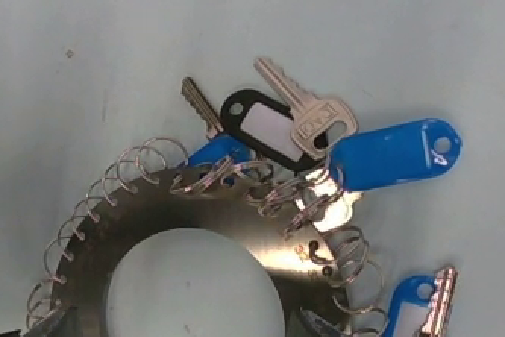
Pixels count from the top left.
- Of the two sideways gaps around the blue tag located at x=413, y=152, is the gap to the left border the smaller one?
A: yes
B: no
- B
- If you stood in front of the camera looking at it, would the blue tag located at x=413, y=152 be on your left?
A: no
B: yes
- B
